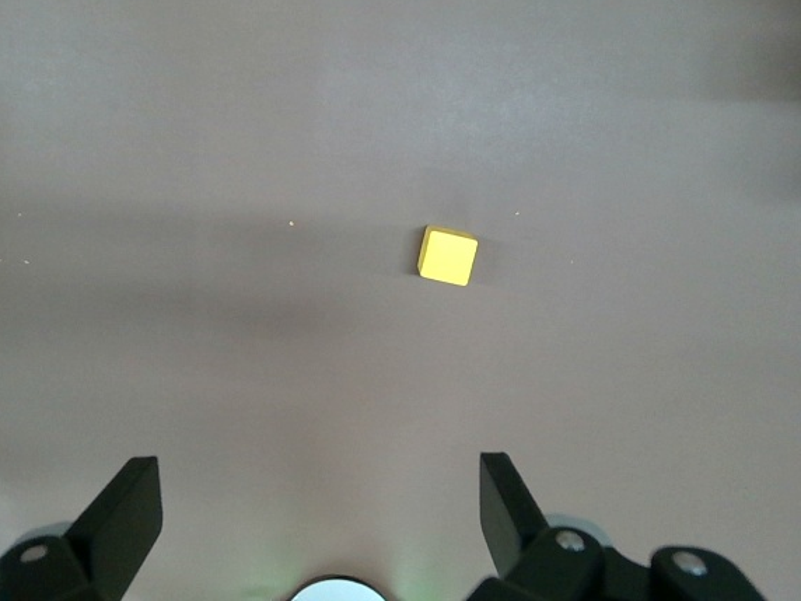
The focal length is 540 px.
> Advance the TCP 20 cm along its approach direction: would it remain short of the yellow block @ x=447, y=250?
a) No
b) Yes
b
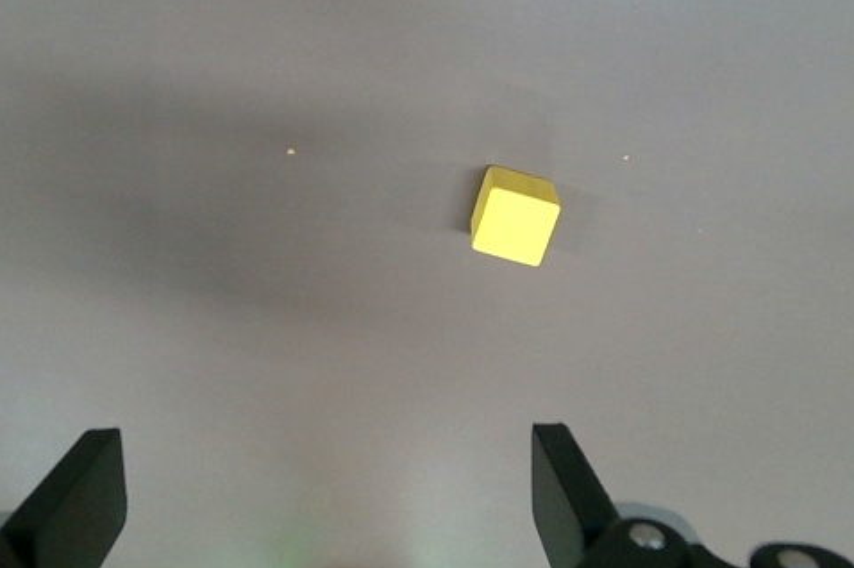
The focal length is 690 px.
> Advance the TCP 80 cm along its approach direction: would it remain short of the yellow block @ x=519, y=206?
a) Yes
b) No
b
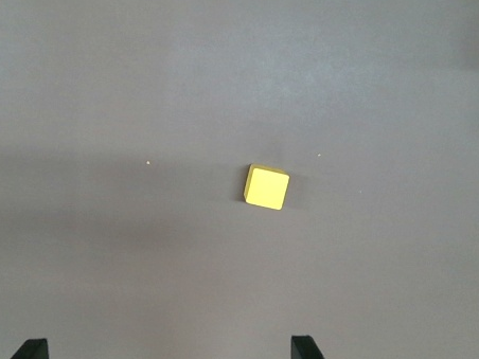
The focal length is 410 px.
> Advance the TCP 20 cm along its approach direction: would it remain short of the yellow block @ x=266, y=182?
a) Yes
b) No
a
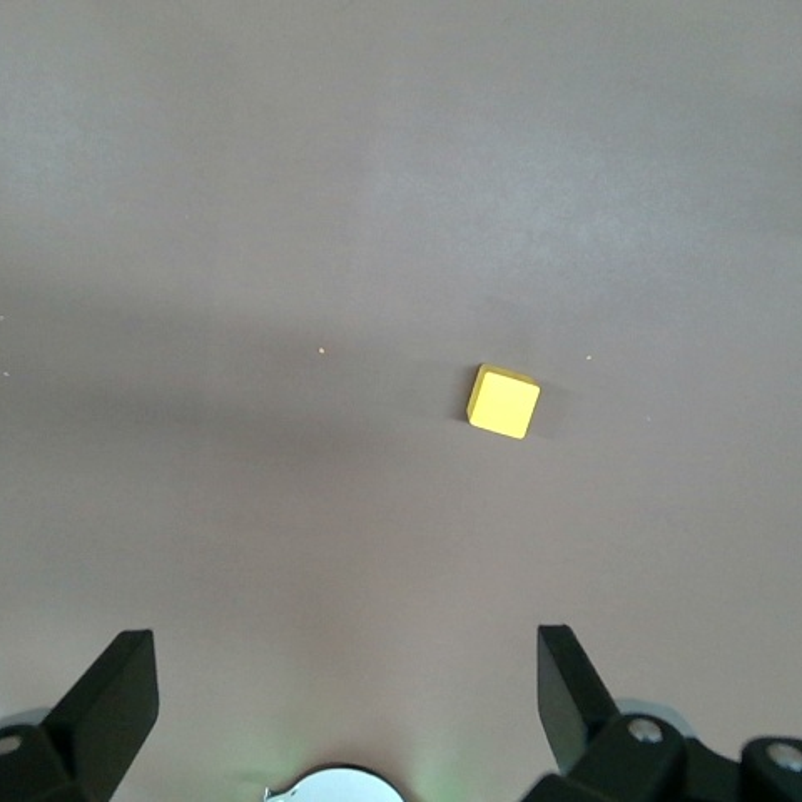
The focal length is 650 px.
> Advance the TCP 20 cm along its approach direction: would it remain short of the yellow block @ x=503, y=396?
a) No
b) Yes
b
